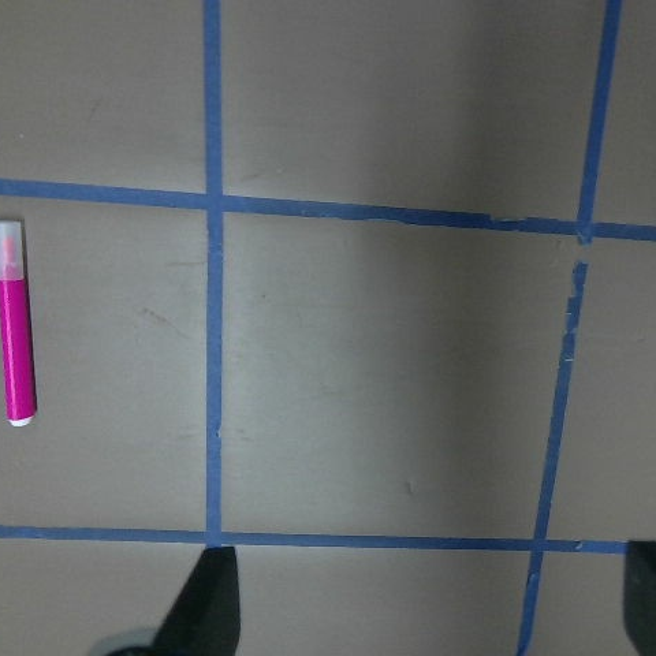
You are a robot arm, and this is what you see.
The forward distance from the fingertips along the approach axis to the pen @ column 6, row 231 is 23.8cm.
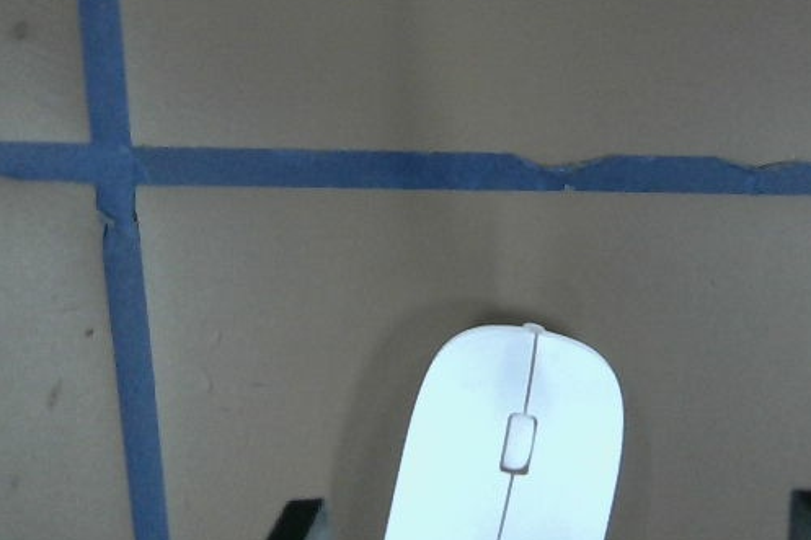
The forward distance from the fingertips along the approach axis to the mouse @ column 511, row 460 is 3.6cm.
